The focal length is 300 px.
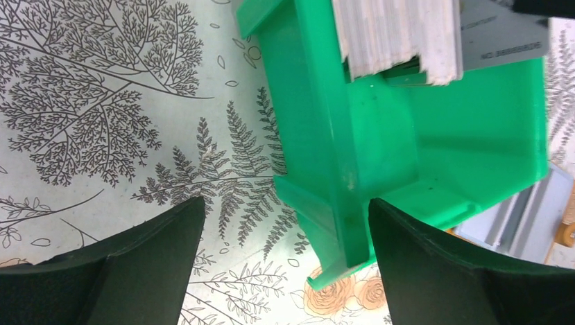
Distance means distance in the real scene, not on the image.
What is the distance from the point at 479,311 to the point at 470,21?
0.14 m

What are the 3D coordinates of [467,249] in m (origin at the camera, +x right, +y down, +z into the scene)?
(0.050, 0.024, 0.082)

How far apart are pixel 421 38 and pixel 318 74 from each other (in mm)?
46

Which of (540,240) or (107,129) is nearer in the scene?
(107,129)

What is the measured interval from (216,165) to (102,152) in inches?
2.15

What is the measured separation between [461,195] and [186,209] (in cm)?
16.3

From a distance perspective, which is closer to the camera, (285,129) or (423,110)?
(285,129)

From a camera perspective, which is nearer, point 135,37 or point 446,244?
point 446,244

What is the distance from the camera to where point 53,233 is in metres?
0.14

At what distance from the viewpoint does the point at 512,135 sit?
0.503 feet

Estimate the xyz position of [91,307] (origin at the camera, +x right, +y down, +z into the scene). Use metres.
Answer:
(-0.043, 0.032, 0.066)

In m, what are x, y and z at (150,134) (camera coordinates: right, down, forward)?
(-0.069, -0.014, 0.151)

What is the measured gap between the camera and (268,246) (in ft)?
0.60

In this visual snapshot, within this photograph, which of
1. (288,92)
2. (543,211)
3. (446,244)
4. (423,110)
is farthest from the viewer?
(543,211)

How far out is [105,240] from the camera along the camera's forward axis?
91mm

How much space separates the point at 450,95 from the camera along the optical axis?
177mm

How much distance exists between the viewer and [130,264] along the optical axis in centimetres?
8.1

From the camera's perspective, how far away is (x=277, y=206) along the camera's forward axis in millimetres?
181

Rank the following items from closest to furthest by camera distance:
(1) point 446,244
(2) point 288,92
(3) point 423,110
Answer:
(1) point 446,244 → (2) point 288,92 → (3) point 423,110

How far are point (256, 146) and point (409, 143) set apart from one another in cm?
11.1

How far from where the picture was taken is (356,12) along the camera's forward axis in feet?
0.32

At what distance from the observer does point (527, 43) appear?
0.13m

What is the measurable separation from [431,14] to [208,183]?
13.0cm
